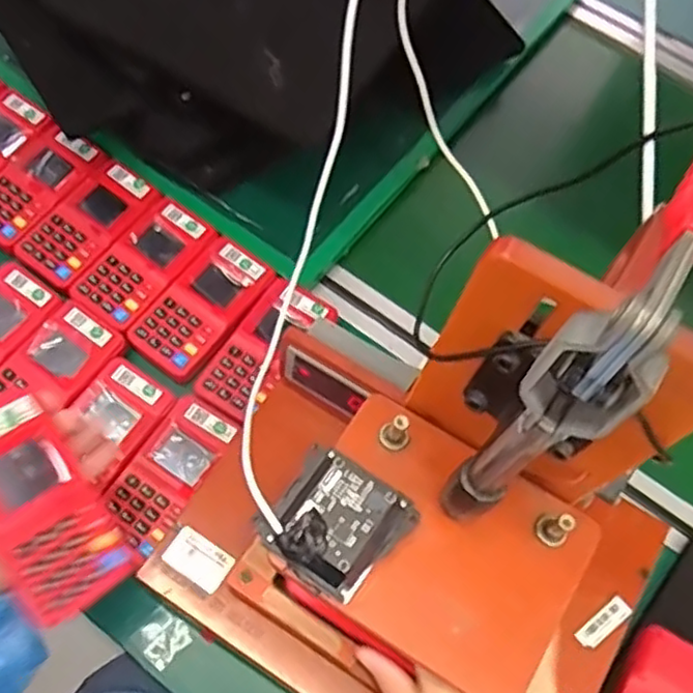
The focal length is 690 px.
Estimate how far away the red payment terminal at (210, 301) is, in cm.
55.3
